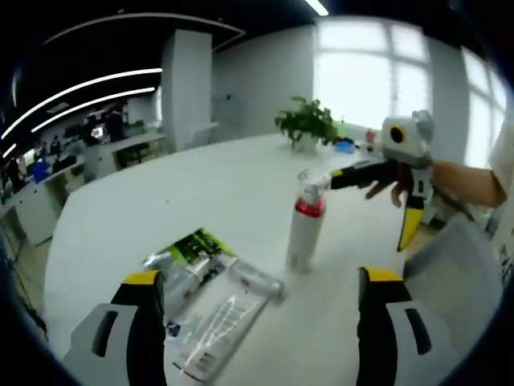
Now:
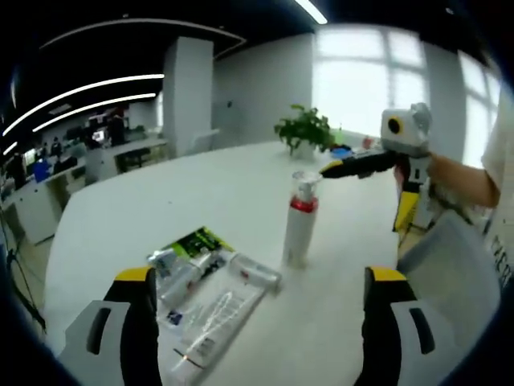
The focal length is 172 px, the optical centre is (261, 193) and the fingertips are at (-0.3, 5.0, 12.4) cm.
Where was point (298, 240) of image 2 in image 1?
[303, 244]
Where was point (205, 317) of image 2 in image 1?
[203, 329]
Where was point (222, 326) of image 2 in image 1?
[220, 340]
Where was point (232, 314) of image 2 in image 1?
[231, 326]
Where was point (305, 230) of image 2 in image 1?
[311, 234]
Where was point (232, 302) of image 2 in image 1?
[232, 313]
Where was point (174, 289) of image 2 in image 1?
[170, 299]
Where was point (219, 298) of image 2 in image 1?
[218, 309]
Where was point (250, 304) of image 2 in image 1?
[252, 314]
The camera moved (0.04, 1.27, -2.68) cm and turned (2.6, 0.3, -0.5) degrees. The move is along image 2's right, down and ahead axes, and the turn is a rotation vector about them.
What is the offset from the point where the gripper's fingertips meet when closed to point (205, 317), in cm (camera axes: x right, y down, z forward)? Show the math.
Same point in image 1: (203, 329)
Lens distortion: too large to triangulate
Depth by eye: about 17.0 cm
Right of the camera: about -7.2 cm
Down from the camera: about 15.9 cm
From the fingertips = (right, down, depth) - fingertips = (-7.2, 15.9, 17.0) - (-0.3, 5.0, 12.4) = (-6.9, 10.9, 4.6) cm
Would closing now pinch that exact spot? no
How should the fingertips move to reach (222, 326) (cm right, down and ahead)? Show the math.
Same point in image 1: (220, 340)
Lens distortion: too large to triangulate
Depth by eye: about 16.0 cm
Right of the camera: about -4.8 cm
Down from the camera: about 16.4 cm
From the fingertips = (right, down, depth) - fingertips = (-4.8, 16.4, 16.0) - (-0.3, 5.0, 12.4) = (-4.5, 11.4, 3.6) cm
Would closing now pinch that exact spot? no
